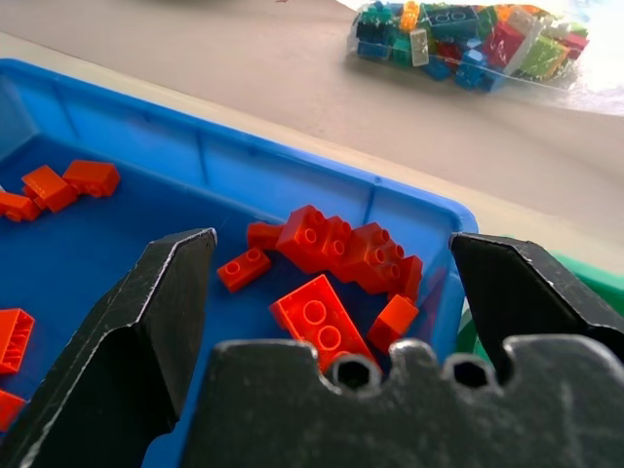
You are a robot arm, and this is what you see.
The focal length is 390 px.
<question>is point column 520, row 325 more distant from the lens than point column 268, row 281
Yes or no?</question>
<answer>no</answer>
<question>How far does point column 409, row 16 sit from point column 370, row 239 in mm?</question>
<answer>255</answer>
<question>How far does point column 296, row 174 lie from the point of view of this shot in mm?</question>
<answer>225</answer>
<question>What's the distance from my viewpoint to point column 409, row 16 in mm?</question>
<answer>357</answer>
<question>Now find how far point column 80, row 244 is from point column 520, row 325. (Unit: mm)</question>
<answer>254</answer>
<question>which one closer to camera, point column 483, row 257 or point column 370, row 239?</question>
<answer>point column 483, row 257</answer>
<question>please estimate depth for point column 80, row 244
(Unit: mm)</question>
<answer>245</answer>
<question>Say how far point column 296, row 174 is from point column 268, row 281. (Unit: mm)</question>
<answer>68</answer>
